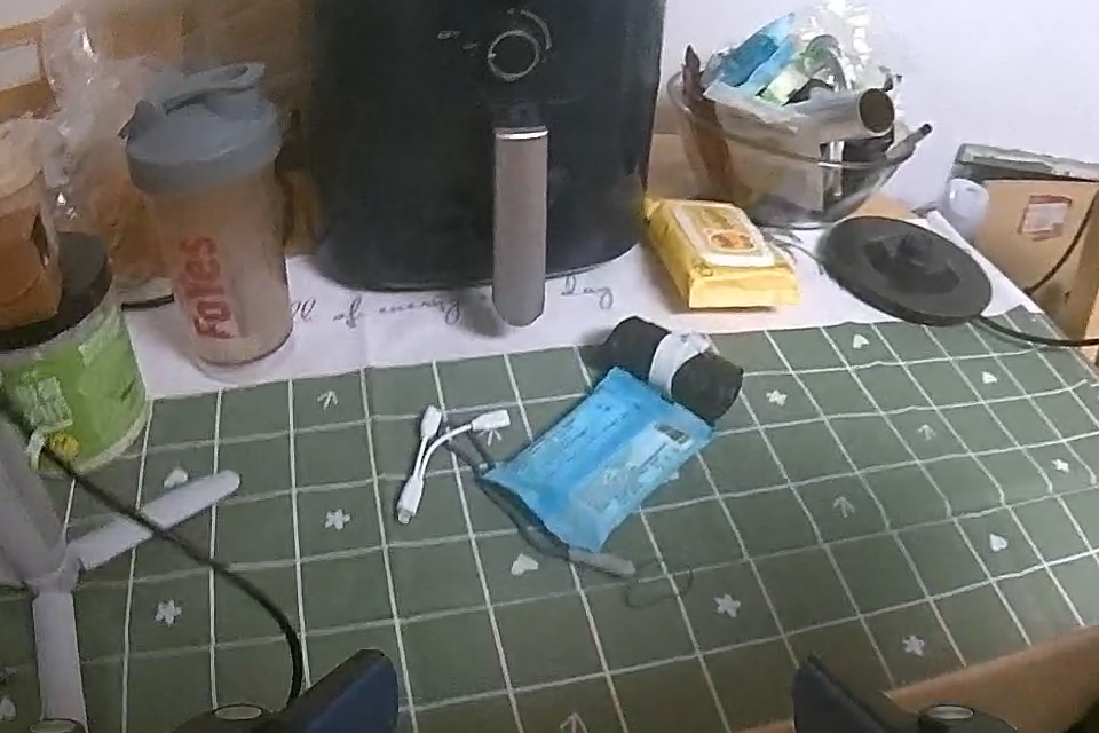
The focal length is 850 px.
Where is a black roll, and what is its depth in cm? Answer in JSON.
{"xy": [688, 377], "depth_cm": 52.3}
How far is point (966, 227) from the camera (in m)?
0.951
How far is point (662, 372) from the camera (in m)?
0.527
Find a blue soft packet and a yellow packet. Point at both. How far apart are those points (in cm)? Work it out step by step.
Blue soft packet: pixel (594, 466), depth ≈ 48.0 cm
Yellow packet: pixel (720, 254), depth ≈ 60.9 cm
Gap in the image plane ≈ 18.2 cm
Depth gap = 60.9 - 48.0 = 12.9 cm
Distance = √(gap in the image plane² + depth gap²) = √(18.2² + 12.9²) = 22.3 cm
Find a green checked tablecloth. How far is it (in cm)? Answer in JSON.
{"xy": [835, 443], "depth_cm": 53.5}
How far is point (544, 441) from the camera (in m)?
0.492
